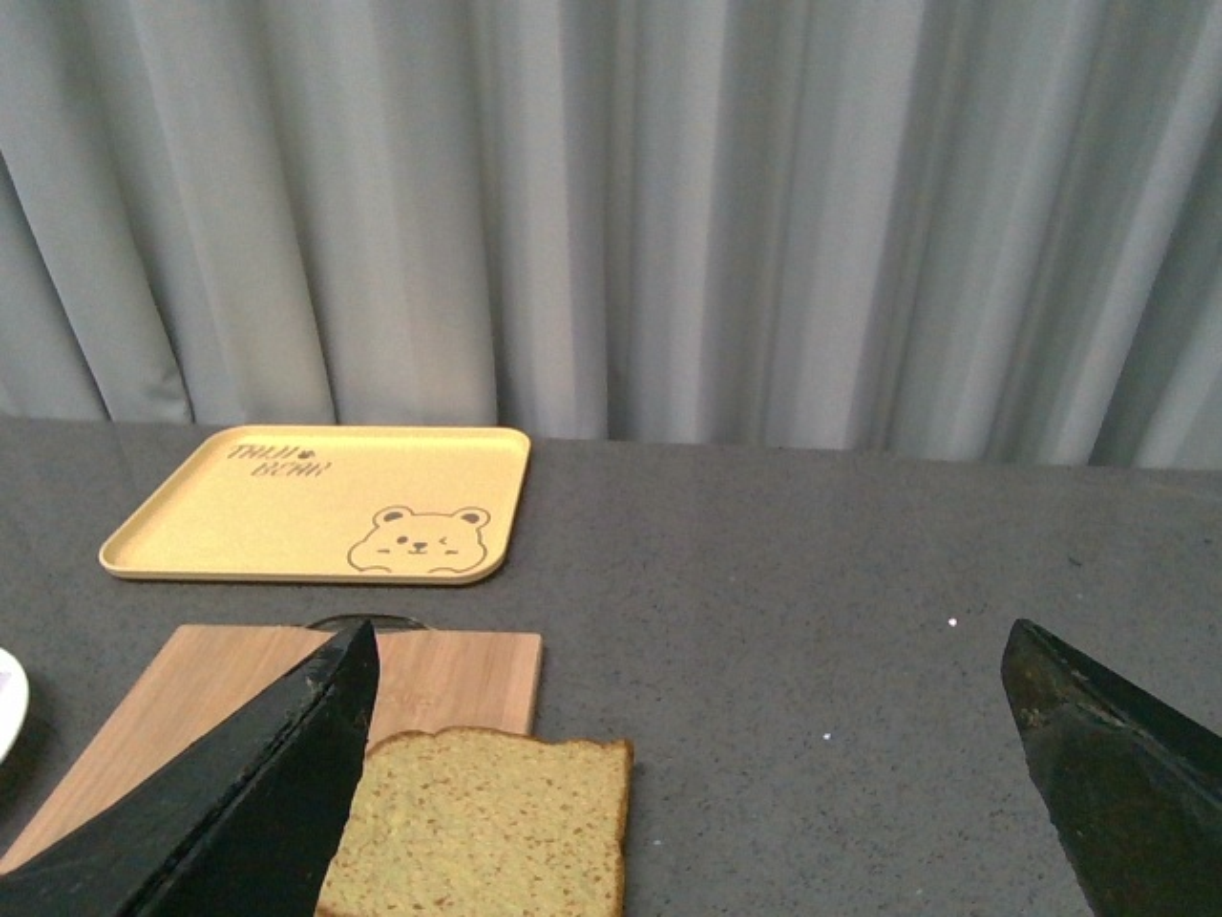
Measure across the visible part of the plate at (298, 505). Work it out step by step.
Actual size ~ 31.2 cm
Edge pixels: (146, 501), (515, 507)
Size in pixels = sqrt((515 - 146)**2 + (507 - 501)**2) = 369 px
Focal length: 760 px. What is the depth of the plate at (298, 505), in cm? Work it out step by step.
Depth = focal length * actual size / size in pixels = 760 * 31.2 / 369 = 64.3 cm
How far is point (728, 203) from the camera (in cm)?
64.7
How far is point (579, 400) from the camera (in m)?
0.749
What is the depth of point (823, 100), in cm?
61.5
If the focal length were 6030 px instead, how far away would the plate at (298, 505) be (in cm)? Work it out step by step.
Depth = focal length * actual size / size in pixels = 6030 * 31.2 / 369 = 509.9 cm
